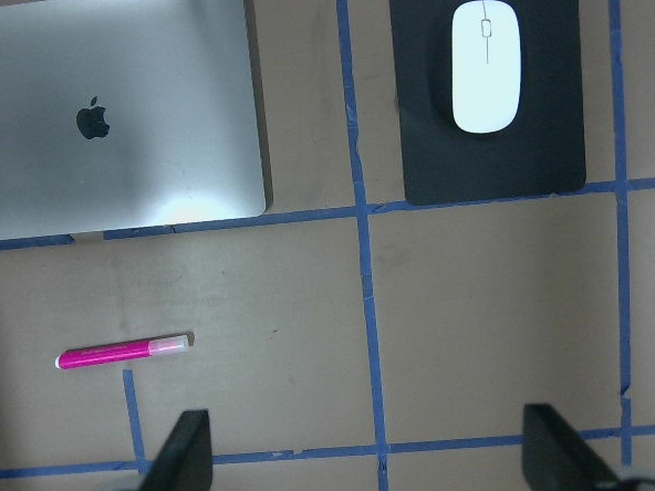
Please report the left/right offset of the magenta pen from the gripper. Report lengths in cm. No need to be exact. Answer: left: 24
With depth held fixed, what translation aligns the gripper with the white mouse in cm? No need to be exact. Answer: right: 12, up: 17
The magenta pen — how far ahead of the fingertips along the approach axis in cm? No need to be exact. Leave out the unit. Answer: 34
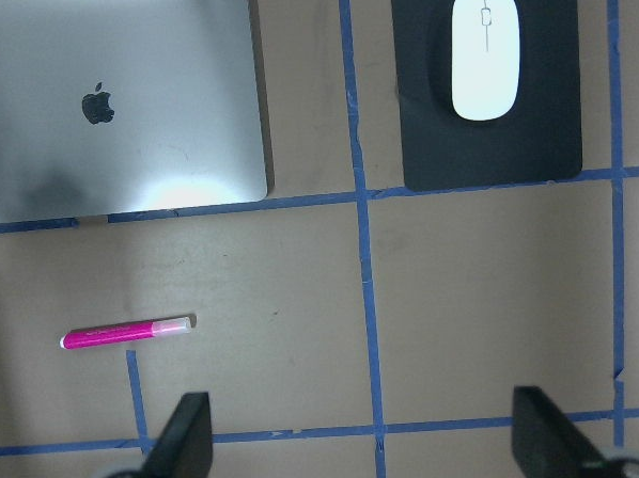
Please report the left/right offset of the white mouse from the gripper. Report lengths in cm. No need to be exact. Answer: right: 13
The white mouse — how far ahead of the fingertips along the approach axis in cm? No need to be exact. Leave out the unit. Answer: 29
